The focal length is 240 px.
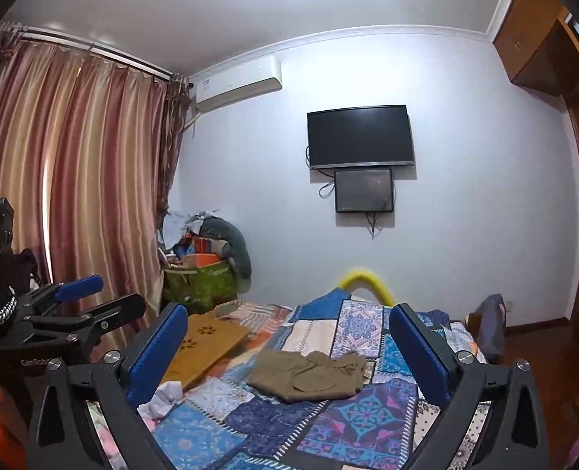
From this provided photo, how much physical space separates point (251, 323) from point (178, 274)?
83.9 cm

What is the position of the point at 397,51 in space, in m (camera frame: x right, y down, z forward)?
(0.866, -1.473, 1.358)

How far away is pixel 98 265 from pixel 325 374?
5.104ft

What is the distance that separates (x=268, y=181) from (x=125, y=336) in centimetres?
161.0

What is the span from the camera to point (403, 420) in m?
0.33

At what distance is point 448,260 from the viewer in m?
1.41

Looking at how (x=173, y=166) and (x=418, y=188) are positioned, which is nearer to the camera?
(x=418, y=188)

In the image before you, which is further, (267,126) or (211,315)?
(267,126)

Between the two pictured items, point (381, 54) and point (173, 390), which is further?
point (381, 54)

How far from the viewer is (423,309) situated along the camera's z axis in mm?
1491

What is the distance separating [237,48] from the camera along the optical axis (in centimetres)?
170.5

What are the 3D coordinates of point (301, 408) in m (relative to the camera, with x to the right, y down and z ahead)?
(0.028, 0.378, 0.427)

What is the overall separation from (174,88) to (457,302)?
10.285 ft

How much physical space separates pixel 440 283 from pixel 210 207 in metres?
1.98

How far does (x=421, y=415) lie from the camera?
1.101 ft

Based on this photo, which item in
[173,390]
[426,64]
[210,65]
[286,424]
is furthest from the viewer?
[210,65]

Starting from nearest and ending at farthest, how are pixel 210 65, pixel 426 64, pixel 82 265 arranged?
pixel 82 265 < pixel 426 64 < pixel 210 65

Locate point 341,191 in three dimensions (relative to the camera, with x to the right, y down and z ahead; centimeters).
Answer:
(35.4, -29.4, 158.7)

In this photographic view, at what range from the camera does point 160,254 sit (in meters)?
1.74

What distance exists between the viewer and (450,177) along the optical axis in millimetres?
1357

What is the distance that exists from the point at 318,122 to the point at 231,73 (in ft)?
3.21

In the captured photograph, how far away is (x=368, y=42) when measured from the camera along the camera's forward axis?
4.699ft

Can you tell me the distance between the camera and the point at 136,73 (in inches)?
59.31
